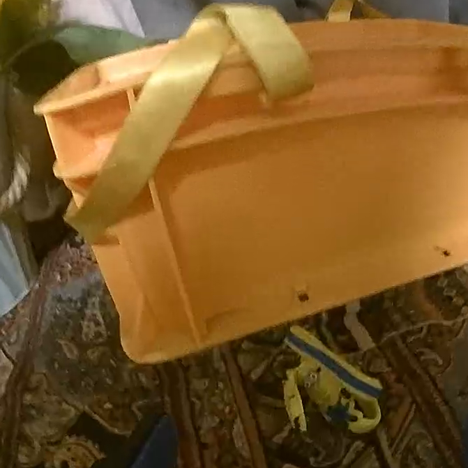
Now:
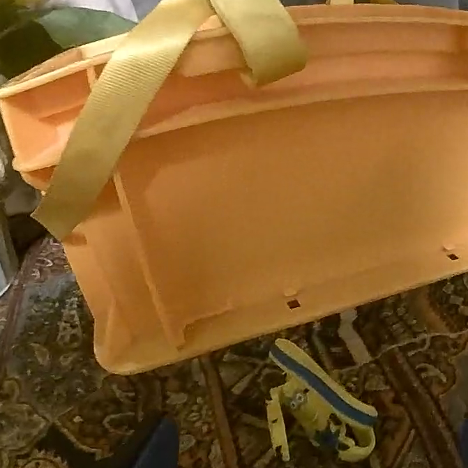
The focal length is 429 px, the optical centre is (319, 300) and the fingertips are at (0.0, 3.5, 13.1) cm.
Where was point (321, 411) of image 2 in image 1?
[332, 388]
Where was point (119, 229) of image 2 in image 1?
[148, 231]
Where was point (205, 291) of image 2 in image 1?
[224, 287]
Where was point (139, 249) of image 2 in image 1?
[168, 247]
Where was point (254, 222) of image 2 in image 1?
[268, 224]
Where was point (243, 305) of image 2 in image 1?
[258, 299]
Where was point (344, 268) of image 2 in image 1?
[348, 264]
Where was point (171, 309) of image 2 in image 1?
[194, 302]
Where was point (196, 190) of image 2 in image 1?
[218, 196]
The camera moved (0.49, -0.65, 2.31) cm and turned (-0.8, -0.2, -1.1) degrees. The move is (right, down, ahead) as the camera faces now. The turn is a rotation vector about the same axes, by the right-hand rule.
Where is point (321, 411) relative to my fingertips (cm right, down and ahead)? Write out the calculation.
In image 1: (332, 388)
Lens distortion: small
Corrected for the turn = (332, 388) rotated by (0.8, 0.2, 1.1) degrees = (332, 382)
Shift in y = 382 - 411 = -29 px
Pixels from centre = 382 - 300 = 82 px
Depth = (focal length * move down - pixels from centre * move ahead) / shift = (429 * (-0.65) - 82 * 2.31) / (-29) = (-278.85 - 189.42) / (-29) = -468.27 / (-29) = 16.1 cm
Right of the camera = (x - centre x) * depth / focal length = (321 - 319) * 16.1 / 429 = 0.1 cm
Down from the camera = (y - centre y) * depth / focal length = (411 - 300) * 16.1 / 429 = 4.2 cm
Offset = (right, down, depth) - fingertips = (0.1, 4.2, 16.1) - (0.0, 3.5, 13.1) = (0.1, 0.7, 3.0) cm
Between the fingers? no
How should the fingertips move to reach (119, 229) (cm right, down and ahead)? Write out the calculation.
In image 1: (148, 231)
Lens distortion: too large to triangulate
Depth: about 14.9 cm
Right of the camera: about -7.6 cm
Down from the camera: about -2.7 cm
Offset = (right, down, depth) - fingertips = (-7.6, -2.7, 14.9) - (0.0, 3.5, 13.1) = (-7.6, -6.2, 1.8) cm
Between the fingers? no
